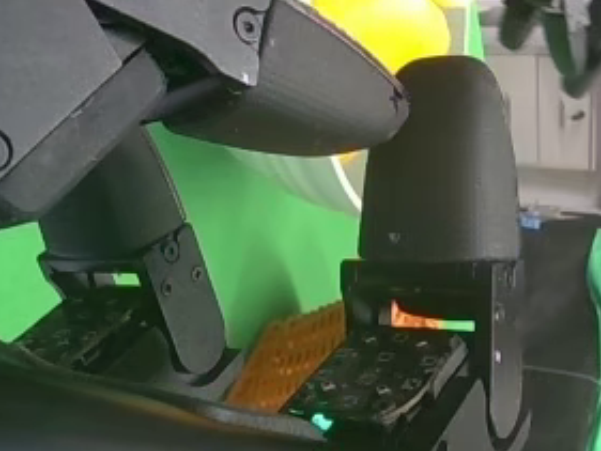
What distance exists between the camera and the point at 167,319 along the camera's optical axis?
17.6 centimetres

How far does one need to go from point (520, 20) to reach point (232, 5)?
424mm

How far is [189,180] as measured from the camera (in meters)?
0.41

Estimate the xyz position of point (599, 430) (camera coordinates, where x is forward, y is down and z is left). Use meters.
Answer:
(1.086, 0.280, -0.408)

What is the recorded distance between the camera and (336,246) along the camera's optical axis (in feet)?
1.83

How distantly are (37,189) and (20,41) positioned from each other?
0.02 m

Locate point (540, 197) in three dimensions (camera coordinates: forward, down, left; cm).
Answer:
(221.6, -7.6, -65.1)

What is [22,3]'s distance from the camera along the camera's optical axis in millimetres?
99

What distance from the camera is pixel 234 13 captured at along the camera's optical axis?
11.8 centimetres

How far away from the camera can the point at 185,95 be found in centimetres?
12.1

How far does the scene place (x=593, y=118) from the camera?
2.06 m

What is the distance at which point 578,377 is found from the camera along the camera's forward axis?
44.16 inches

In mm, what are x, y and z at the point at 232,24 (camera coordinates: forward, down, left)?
(118, -28, 9)

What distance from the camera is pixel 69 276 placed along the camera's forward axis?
0.595ft
